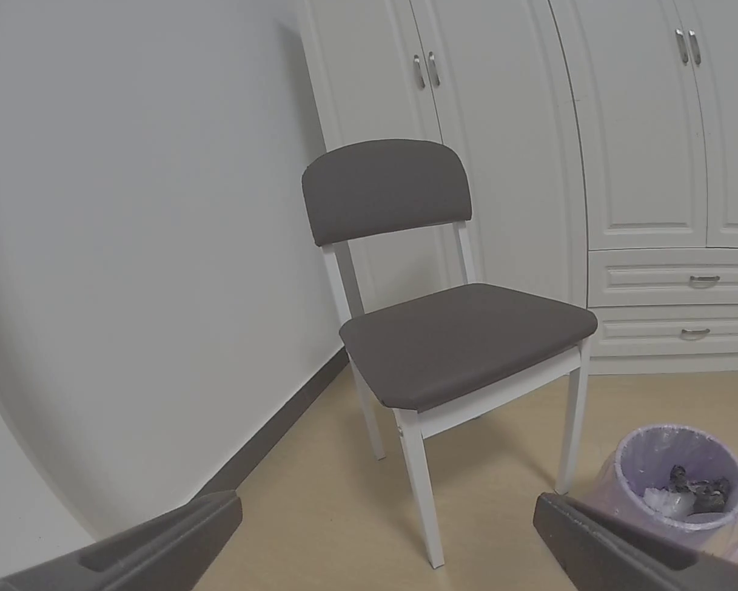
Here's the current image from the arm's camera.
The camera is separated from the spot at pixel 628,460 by 0.381 m.
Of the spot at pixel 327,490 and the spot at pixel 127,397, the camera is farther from the spot at pixel 327,490.
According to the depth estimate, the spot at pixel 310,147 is 1.350 m from the camera.
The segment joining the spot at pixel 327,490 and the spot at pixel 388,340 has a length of 0.512 m.
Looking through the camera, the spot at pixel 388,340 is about 0.518 m away.
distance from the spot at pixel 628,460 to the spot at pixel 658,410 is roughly 0.518 m
